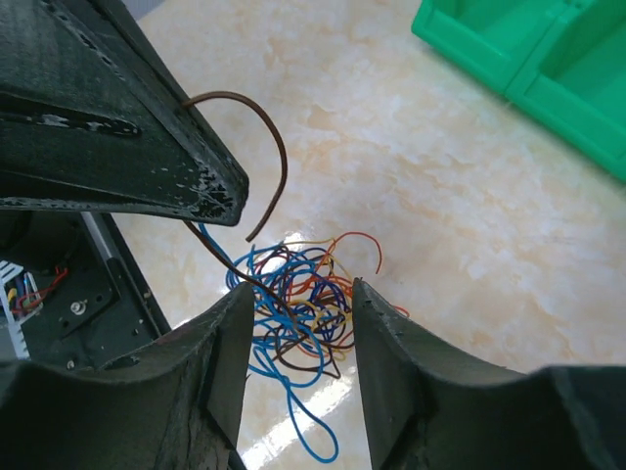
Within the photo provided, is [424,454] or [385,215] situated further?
[385,215]

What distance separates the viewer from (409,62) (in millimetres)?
405

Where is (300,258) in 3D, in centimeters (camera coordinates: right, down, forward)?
(-1.1, 1.9, 35.1)

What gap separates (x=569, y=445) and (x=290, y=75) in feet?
1.484

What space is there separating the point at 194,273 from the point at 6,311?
0.215 meters

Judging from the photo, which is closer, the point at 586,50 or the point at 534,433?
the point at 534,433

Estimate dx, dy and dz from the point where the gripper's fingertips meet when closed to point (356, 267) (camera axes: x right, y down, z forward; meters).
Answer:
(0.042, 0.006, 0.190)

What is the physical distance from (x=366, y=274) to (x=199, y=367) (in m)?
0.270

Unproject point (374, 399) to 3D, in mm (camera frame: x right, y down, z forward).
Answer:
(16, 42, 99)

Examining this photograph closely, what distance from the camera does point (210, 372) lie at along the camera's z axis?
8.0cm

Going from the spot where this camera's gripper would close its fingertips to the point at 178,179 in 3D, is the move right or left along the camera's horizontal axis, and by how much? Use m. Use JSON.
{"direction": "left", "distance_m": 0.033}

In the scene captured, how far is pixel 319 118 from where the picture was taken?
404 millimetres

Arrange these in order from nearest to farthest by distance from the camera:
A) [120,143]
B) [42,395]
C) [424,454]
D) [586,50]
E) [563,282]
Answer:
1. [42,395]
2. [424,454]
3. [120,143]
4. [563,282]
5. [586,50]

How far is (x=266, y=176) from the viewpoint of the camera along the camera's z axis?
1.289ft

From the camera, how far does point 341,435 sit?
0.969 feet

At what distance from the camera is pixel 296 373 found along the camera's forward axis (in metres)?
0.319

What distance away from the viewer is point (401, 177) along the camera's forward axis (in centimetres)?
36.0

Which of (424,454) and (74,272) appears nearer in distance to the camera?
(424,454)

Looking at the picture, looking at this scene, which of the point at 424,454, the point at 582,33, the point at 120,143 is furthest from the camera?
the point at 582,33

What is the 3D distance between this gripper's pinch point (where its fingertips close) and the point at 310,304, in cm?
18.5

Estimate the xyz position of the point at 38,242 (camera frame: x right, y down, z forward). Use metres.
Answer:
(-0.262, 0.004, 0.363)

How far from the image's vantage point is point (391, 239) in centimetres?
34.1

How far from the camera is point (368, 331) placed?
10.9 centimetres

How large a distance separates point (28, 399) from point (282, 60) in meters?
0.469

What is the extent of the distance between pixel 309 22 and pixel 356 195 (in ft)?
0.796

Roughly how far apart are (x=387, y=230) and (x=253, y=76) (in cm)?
24.8

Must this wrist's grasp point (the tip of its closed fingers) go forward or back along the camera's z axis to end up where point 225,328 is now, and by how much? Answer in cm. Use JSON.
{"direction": "back", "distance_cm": 5.2}
